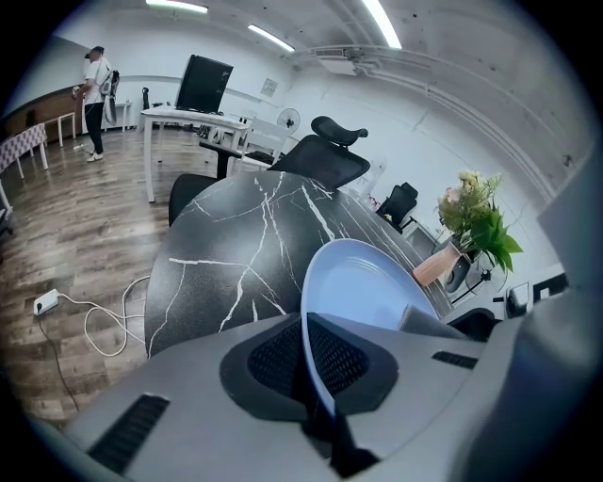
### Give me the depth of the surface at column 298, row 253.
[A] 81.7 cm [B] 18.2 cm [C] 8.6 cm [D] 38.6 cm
B

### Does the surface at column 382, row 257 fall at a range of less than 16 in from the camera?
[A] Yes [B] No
A

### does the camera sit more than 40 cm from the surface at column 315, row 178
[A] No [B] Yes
B

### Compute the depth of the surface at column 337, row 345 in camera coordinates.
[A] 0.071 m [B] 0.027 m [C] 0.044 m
A

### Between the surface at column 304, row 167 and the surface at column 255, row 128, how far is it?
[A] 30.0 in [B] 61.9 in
A

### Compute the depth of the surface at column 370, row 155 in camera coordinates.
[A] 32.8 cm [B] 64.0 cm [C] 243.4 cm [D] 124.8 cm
C

